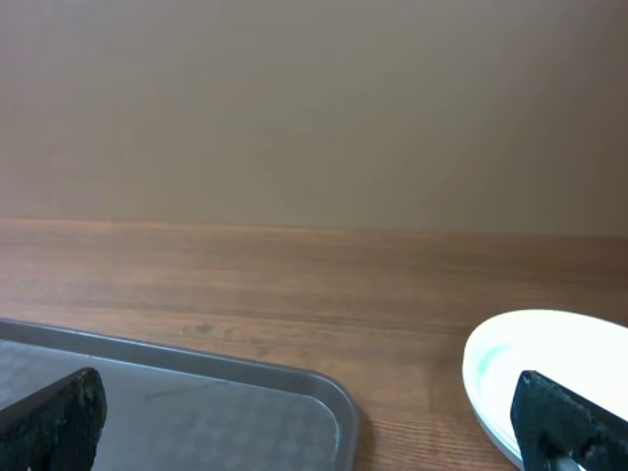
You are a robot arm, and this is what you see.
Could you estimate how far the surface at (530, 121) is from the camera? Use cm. 54.4cm
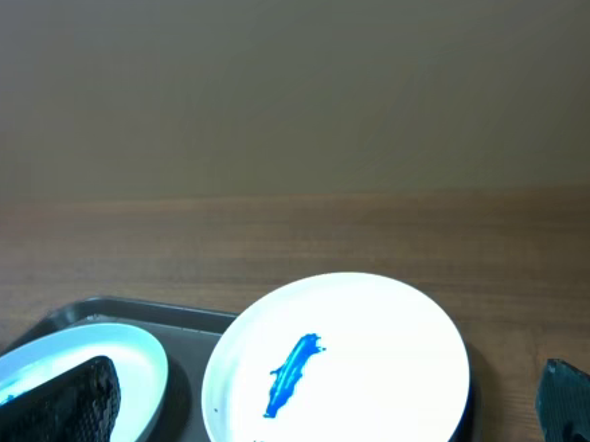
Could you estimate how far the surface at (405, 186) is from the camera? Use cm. 61.1cm
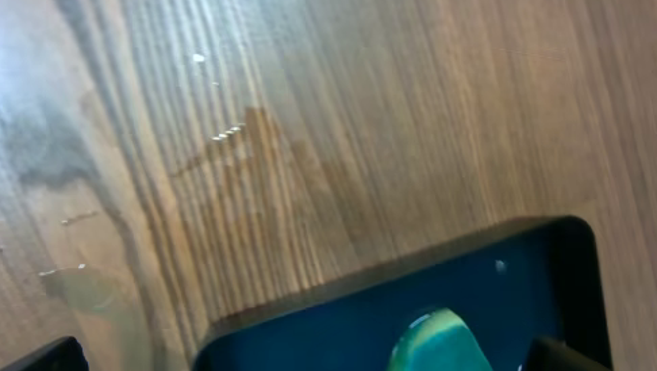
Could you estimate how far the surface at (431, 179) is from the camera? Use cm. 30.5cm
